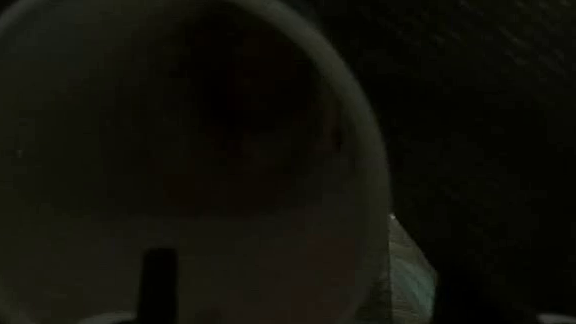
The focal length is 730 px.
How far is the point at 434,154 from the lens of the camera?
1.060ft

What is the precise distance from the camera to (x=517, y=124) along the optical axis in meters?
0.316

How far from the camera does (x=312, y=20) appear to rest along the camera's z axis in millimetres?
304

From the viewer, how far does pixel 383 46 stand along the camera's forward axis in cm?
31.1

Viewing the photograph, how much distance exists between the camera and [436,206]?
33.0cm

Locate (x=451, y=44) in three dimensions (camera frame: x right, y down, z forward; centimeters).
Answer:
(6.3, -4.6, 30.9)

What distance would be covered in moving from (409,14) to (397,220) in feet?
0.289

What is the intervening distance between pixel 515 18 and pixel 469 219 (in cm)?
8.4

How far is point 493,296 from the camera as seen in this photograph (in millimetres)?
147

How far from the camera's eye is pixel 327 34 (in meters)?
0.310

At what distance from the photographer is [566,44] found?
1.001 feet

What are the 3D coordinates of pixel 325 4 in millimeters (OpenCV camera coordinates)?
(14, -63, 308)

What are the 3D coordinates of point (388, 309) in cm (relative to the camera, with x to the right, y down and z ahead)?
(3.9, 5.8, 29.5)

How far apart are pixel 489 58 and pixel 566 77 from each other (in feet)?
0.097

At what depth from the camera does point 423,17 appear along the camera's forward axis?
0.306m

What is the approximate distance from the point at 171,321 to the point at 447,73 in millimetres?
211
